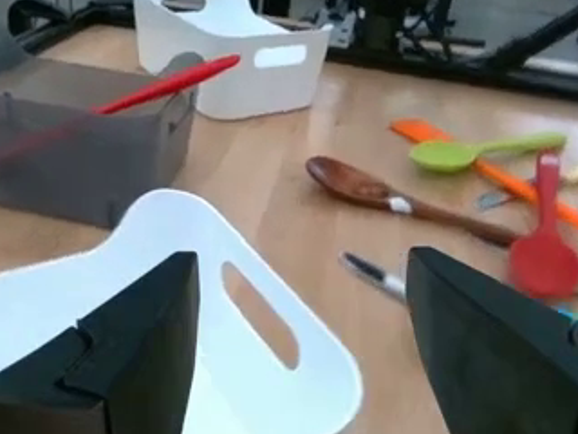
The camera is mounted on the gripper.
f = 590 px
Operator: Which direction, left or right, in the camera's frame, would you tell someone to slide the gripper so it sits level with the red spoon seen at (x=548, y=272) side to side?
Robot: right
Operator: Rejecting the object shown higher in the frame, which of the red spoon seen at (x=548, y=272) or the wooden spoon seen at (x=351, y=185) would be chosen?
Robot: the red spoon
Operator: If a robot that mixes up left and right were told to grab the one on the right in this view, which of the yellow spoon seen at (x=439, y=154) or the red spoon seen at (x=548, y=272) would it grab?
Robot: the yellow spoon
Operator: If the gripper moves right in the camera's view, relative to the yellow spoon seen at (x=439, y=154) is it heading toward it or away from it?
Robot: toward it
